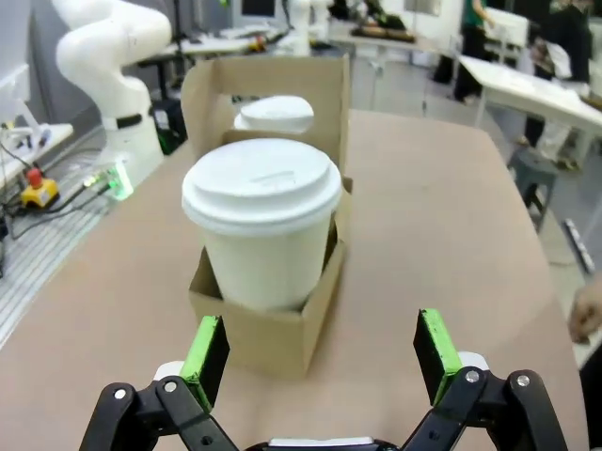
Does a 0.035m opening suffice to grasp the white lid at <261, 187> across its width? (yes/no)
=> no
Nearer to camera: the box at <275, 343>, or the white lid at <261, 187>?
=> white lid
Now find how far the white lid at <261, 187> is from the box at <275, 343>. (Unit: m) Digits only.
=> 0.121
